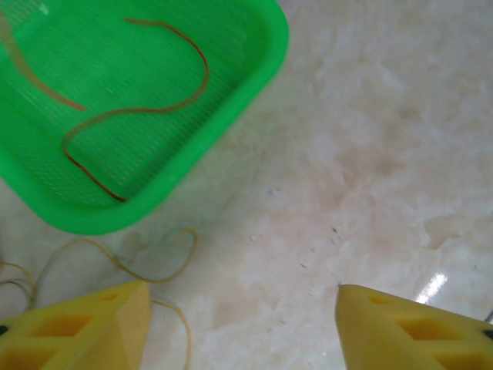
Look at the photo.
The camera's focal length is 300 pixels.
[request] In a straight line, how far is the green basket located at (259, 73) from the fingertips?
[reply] 19.8 centimeters.
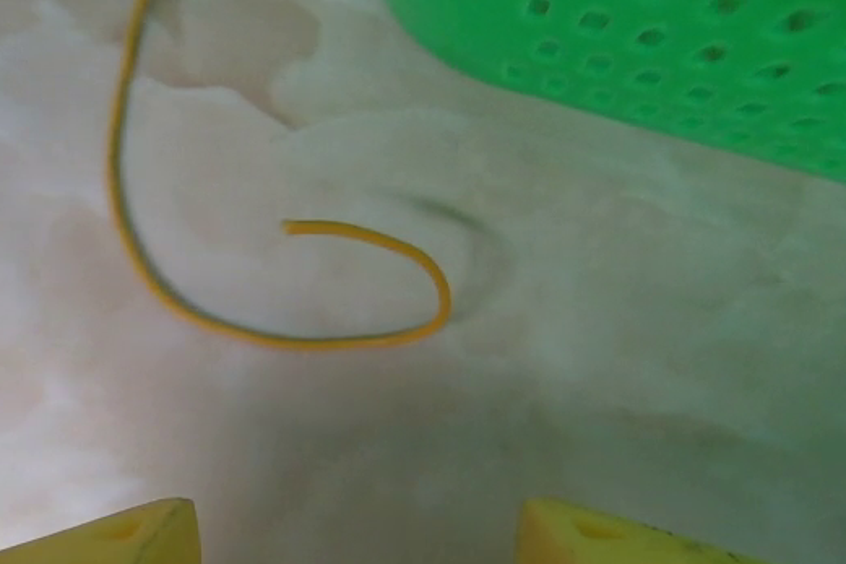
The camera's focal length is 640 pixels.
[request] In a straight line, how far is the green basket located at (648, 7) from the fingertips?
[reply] 7.9 centimeters.
